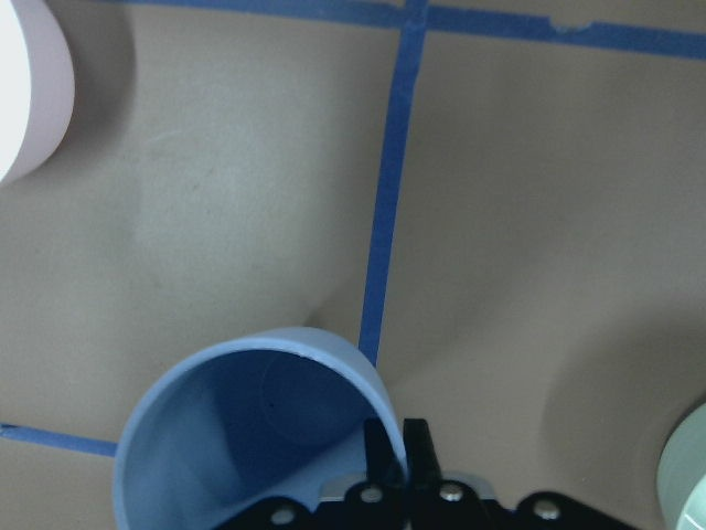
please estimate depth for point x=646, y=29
Maybe 7.9 in.
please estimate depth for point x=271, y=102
Maybe 8.7 in.
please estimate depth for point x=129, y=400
Maybe 10.6 in.
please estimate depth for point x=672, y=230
Maybe 8.6 in.
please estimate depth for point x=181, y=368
Maybe 6.0 in.
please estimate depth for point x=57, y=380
Maybe 10.6 in.
